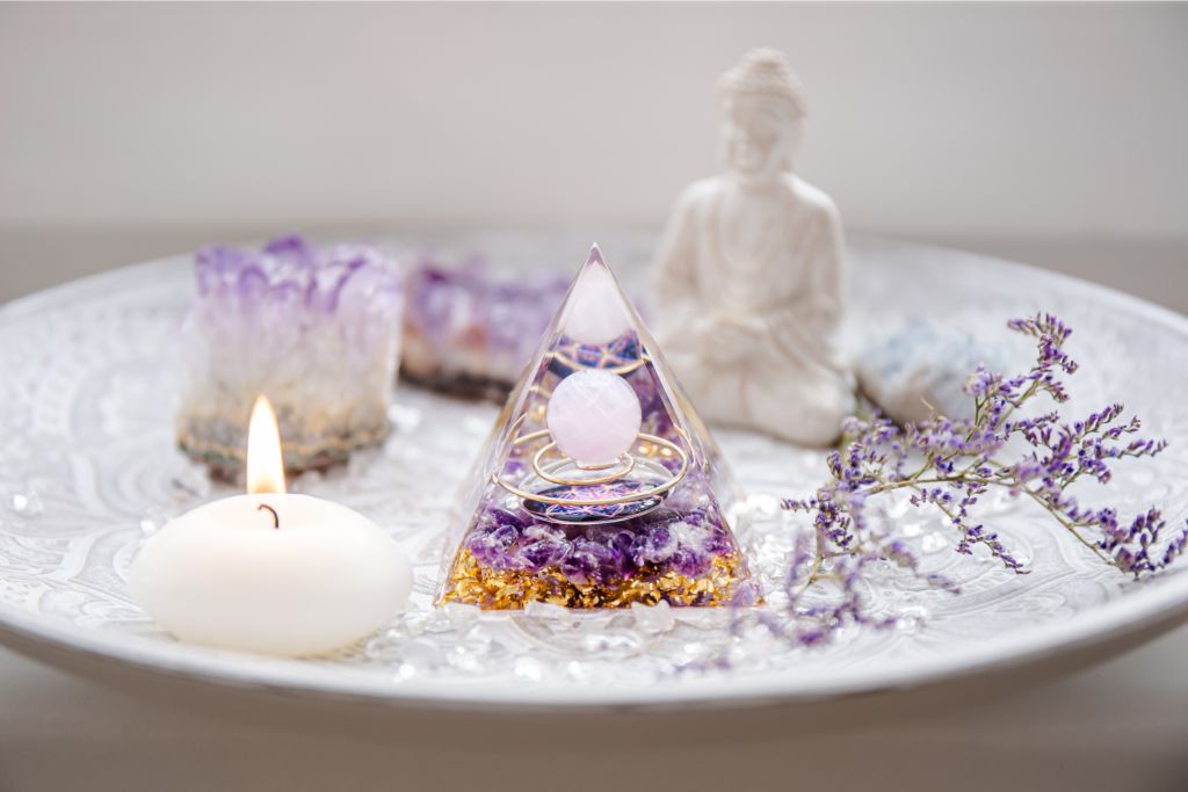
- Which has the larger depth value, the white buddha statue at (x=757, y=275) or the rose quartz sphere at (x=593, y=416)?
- The white buddha statue sits farther back.
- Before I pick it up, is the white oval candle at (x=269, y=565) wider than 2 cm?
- Yes
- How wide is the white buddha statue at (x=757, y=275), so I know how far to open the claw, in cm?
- Just about 4.0 cm.
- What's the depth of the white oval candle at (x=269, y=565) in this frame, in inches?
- Maybe 11.9 in.
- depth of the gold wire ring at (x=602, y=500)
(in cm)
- Estimated at 32.8 cm.
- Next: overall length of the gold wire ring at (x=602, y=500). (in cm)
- Looks like 3.3 cm.
